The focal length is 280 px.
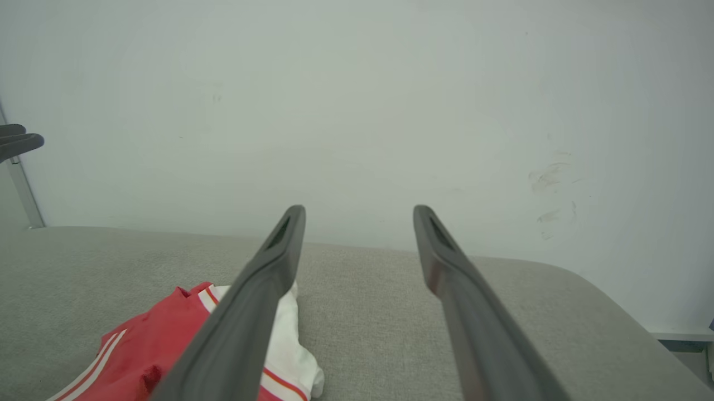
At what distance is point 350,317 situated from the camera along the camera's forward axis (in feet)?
1.047

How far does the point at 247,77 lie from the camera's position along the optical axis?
0.590 metres

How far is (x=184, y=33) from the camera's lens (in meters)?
0.576

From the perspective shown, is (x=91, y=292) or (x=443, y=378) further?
(x=91, y=292)

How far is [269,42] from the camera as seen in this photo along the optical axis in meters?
0.563

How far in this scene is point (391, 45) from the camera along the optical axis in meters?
0.541

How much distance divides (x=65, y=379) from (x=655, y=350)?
0.620 m

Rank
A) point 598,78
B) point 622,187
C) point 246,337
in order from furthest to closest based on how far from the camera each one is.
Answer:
point 622,187 > point 598,78 > point 246,337

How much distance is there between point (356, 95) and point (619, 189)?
2.004 feet

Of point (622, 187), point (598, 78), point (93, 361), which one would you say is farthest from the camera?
point (622, 187)

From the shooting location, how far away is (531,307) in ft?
1.169

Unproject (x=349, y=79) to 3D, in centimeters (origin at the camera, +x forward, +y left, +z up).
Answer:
(56.8, 1.3, 24.7)

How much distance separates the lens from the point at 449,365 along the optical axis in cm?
26.8

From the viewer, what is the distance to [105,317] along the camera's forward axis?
0.986ft

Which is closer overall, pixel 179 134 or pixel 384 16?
pixel 384 16

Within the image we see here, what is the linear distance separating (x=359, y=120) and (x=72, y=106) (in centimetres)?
73.8

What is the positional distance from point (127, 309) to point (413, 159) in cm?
54.1

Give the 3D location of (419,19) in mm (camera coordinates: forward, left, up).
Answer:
(521, -124, 347)

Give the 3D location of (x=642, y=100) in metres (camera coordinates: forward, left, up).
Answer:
(0.519, -0.579, 0.197)

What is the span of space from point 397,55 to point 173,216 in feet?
2.259

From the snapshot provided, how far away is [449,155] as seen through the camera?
23.39 inches

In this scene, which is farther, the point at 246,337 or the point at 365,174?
the point at 365,174

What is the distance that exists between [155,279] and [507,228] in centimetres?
68.3
